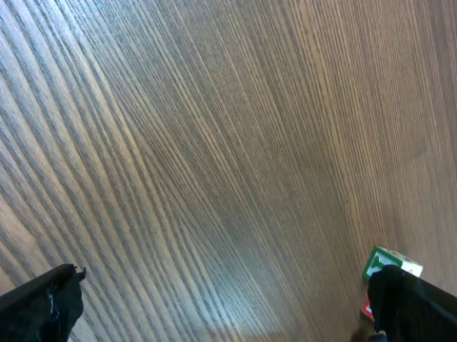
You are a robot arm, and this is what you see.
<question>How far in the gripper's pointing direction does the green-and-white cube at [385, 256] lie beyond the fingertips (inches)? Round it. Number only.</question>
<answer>5</answer>
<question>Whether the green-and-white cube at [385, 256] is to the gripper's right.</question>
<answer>Yes</answer>
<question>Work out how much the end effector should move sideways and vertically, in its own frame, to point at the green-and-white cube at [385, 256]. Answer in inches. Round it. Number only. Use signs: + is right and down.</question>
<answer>5, 4</answer>
